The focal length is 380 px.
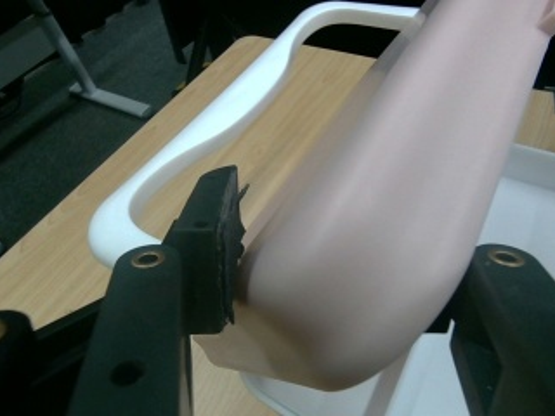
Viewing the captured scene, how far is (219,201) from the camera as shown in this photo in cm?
9.2

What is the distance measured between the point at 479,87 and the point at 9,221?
164.0 centimetres

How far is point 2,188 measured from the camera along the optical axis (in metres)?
1.480

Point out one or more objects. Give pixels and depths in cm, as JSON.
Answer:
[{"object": "lid", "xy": [398, 174], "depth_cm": 7.8}]

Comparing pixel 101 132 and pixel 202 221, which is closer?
pixel 202 221

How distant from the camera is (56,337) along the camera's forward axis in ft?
0.225

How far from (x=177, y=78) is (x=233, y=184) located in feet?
6.056

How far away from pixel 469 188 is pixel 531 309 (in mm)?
27

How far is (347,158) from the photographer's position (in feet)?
0.267

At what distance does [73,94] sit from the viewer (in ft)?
5.866

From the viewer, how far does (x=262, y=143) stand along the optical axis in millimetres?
477

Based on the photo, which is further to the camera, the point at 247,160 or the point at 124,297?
the point at 247,160

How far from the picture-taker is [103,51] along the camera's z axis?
6.724ft

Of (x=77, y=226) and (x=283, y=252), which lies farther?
(x=77, y=226)

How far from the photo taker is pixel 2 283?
15.66 inches

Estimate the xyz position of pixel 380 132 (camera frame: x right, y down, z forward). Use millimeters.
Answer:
(23, -17, 83)

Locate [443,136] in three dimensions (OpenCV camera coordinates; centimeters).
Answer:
(3.7, -1.6, 8.3)

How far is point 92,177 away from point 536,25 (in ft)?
1.598
